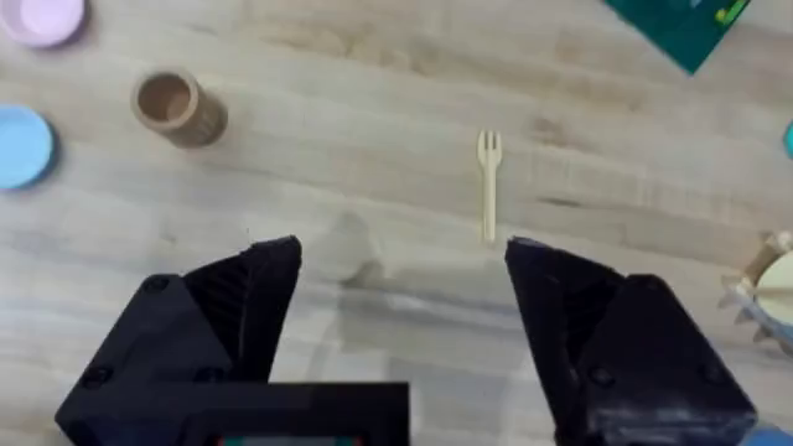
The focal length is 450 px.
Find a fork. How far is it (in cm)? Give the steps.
Pixel: (488, 148)
Edges: (490, 130), (490, 242)
Span in pixels = 242 − 130 = 112 px
True span ≈ 11.5 cm
Depth = focal length × true span ÷ span in pixels = 450 × 11.5 ÷ 112 = 46.2 cm
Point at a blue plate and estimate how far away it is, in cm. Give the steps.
Pixel: (26, 134)
Edges: (26, 108), (26, 183)
Span in pixels = 183 − 108 = 75 px
True span ≈ 7.2 cm
Depth = focal length × true span ÷ span in pixels = 450 × 7.2 ÷ 75 = 43.2 cm
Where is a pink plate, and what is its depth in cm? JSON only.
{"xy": [40, 22], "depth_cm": 44.1}
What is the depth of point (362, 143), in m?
0.457
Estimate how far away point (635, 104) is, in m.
0.485
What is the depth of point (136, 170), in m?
0.437
